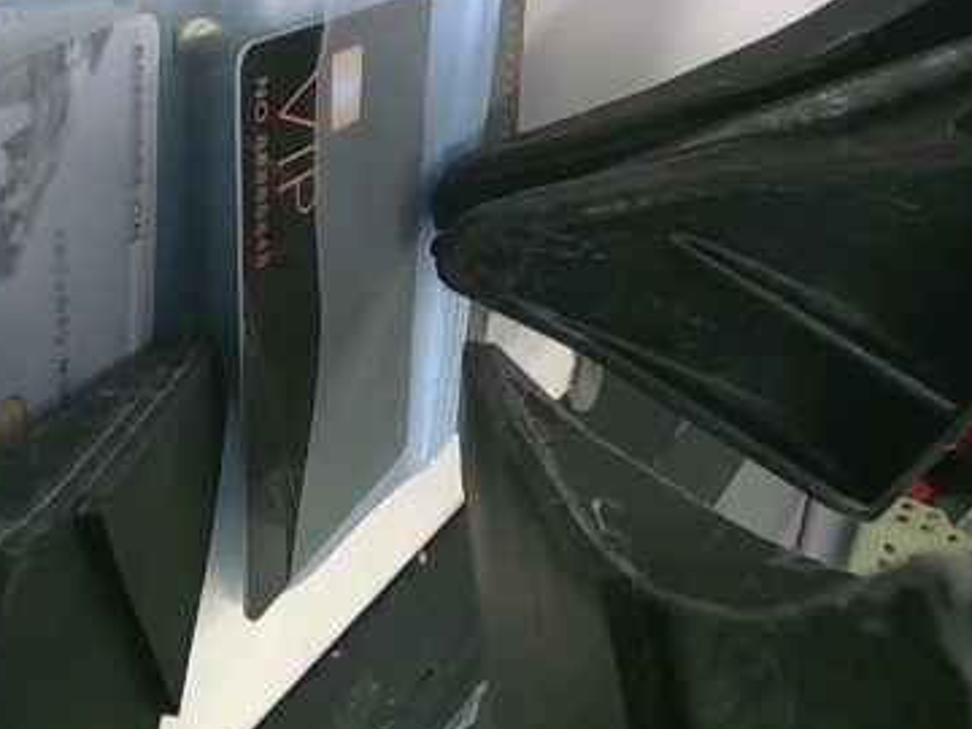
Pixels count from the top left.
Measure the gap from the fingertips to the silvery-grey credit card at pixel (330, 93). 3.6 cm
